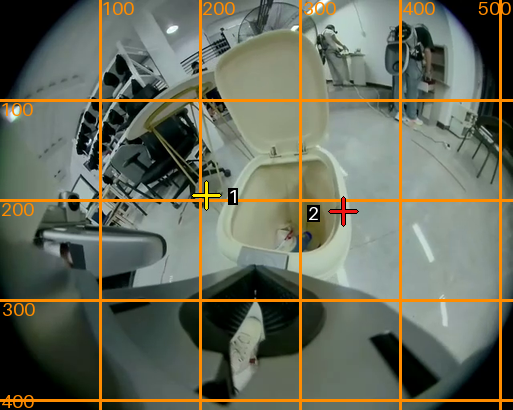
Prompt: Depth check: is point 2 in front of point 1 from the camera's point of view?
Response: yes

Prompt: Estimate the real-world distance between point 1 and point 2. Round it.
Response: 107cm

